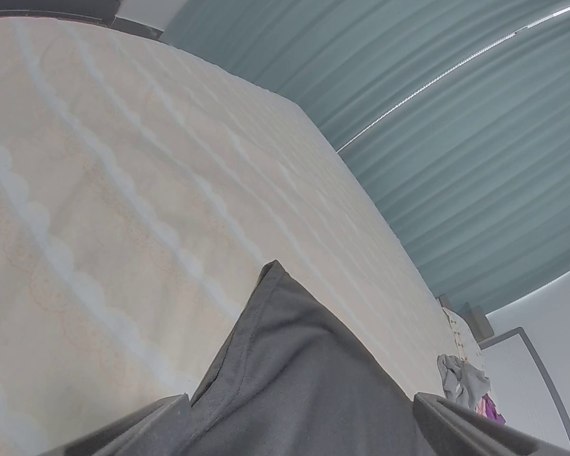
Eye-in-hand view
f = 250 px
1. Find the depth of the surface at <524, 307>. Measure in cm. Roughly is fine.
~133 cm
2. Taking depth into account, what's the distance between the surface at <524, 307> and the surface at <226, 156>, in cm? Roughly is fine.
~226 cm
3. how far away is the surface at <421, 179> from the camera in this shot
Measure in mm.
~1456 mm
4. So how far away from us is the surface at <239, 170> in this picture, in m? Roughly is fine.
~0.34 m
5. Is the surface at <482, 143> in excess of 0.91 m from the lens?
yes
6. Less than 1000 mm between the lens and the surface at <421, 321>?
yes
